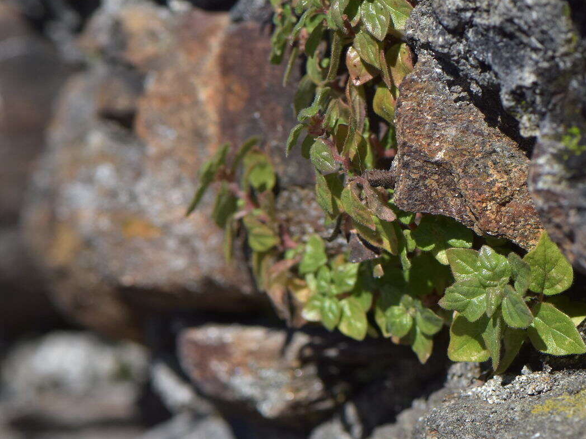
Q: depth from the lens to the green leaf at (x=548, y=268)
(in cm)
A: Approx. 38.8 cm
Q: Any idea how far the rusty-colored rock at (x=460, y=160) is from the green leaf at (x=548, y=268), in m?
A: Approx. 0.047 m
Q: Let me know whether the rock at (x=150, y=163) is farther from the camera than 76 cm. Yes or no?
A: No
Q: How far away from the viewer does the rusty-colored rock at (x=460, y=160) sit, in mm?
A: Approx. 397 mm
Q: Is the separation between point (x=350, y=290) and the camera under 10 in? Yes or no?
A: No
